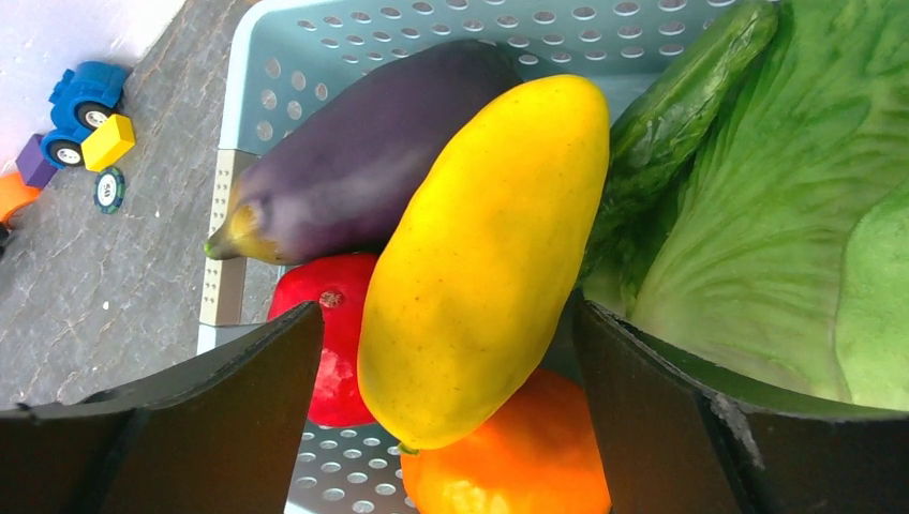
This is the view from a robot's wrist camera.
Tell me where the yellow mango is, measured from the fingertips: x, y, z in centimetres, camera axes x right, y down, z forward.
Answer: (0.8, -1.5, -3.1)
